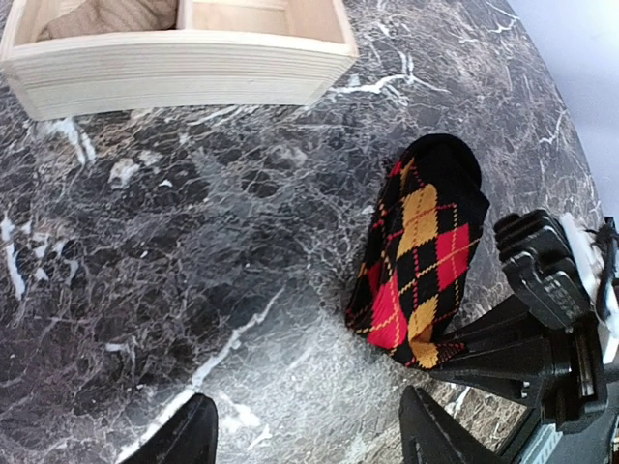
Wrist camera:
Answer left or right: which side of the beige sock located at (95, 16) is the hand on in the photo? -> right
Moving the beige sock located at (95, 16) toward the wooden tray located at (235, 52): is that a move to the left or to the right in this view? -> right
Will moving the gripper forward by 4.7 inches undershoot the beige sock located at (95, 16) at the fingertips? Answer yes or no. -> no
